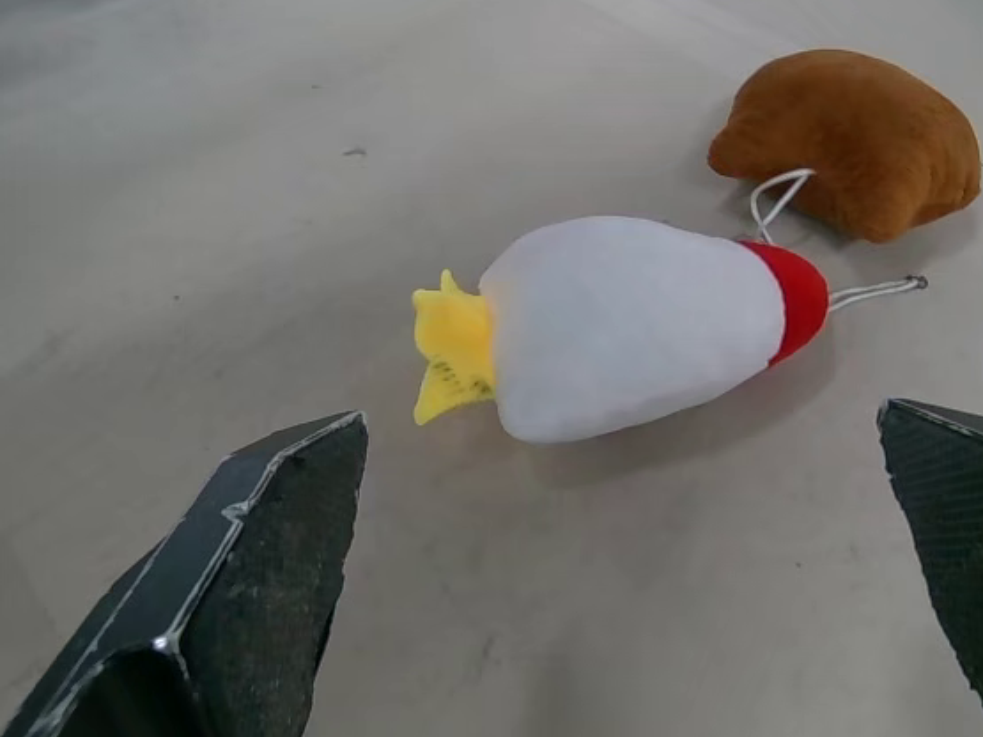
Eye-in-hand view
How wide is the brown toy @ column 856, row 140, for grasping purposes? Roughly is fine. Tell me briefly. The estimated width of the brown toy @ column 856, row 140 is 6 cm.
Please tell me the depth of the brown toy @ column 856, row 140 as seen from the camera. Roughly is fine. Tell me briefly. The z-distance from the camera to the brown toy @ column 856, row 140 is 23 cm.
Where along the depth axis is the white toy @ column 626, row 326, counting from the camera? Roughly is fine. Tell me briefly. The estimated depth of the white toy @ column 626, row 326 from the camera is 16 cm.
